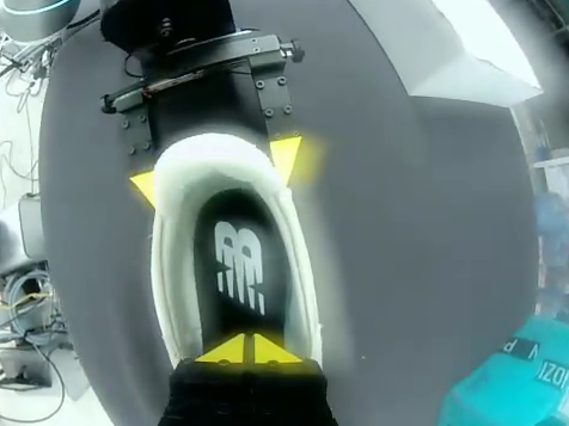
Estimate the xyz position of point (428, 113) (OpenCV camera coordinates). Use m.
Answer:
(0.167, -0.117, 0.241)

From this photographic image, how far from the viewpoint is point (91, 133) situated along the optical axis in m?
0.177

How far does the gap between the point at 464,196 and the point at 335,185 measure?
0.171 m

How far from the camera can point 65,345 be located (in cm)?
56.5

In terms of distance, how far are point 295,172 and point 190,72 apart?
0.113 m

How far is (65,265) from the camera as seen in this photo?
16.2 centimetres

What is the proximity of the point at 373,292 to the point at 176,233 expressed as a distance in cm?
17.5

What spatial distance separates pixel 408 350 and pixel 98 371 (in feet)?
1.038

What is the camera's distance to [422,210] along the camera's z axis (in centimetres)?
22.6

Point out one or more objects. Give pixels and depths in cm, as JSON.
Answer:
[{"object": "dark insole", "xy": [239, 270], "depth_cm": 14.9}]

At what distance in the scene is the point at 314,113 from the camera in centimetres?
21.4

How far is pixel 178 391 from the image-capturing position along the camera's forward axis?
0.199 feet

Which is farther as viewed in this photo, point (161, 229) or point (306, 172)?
point (306, 172)

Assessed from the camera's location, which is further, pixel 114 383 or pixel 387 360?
pixel 387 360

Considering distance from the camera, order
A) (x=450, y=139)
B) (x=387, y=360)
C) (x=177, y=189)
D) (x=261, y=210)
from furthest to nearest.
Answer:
1. (x=450, y=139)
2. (x=387, y=360)
3. (x=261, y=210)
4. (x=177, y=189)

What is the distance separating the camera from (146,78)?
139mm

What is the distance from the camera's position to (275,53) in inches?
5.41

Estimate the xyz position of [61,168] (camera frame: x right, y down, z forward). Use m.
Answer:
(-0.208, -0.051, 0.169)
